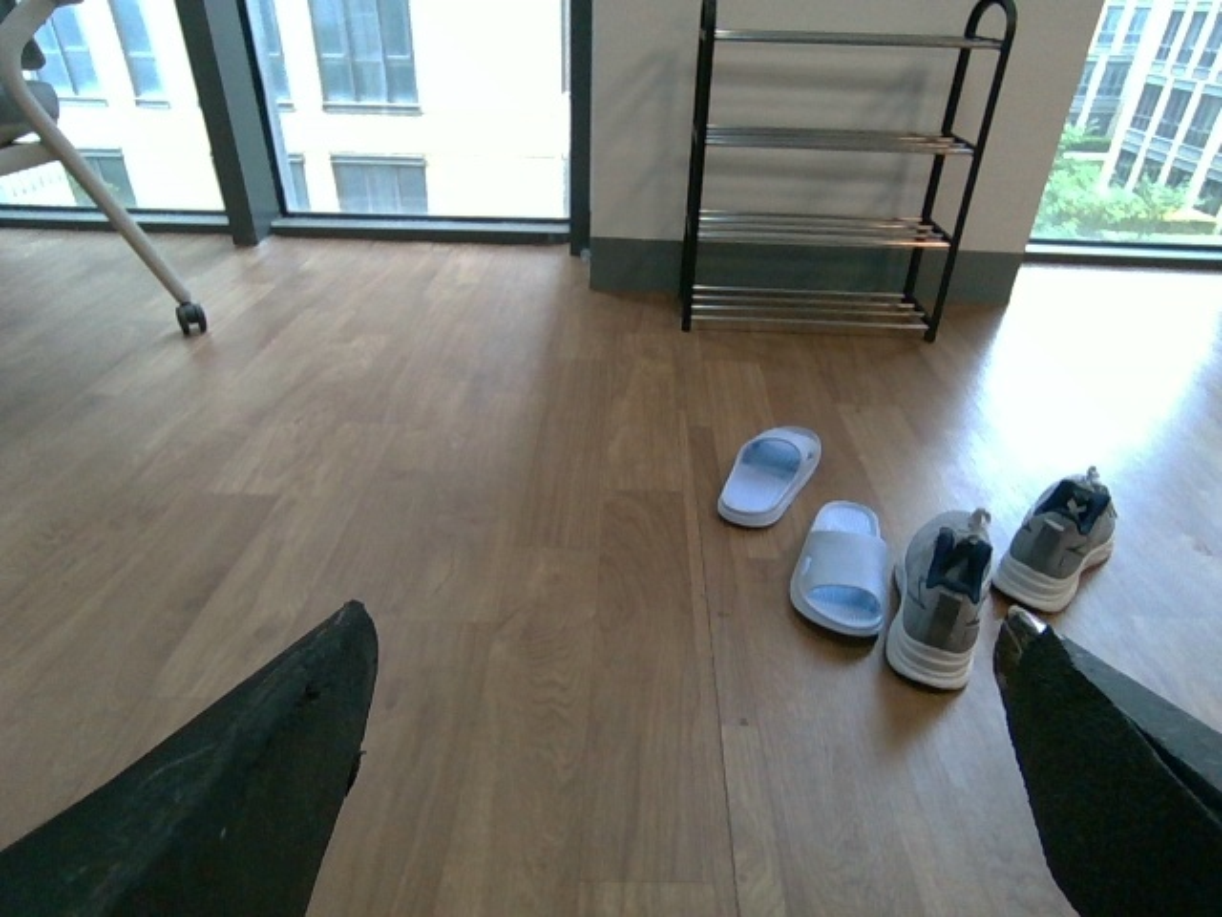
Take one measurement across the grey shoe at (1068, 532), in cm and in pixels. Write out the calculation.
Real size ≈ 15.3 cm
Opposite edges: (1013, 596), (1106, 490)
Size in the image = √((1106 − 1013)² + (596 − 490)²) = 141 px
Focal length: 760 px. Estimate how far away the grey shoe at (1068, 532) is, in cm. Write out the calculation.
Distance = focal length × real size / size in the image = 760 × 15.3 / 141 = 82.5 cm
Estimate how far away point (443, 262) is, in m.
1.831
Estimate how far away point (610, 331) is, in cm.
148.1
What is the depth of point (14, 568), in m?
0.868
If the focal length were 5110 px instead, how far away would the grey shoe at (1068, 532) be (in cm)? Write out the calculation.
Distance = focal length × real size / size in the image = 5110 × 15.3 / 141 = 554.5 cm
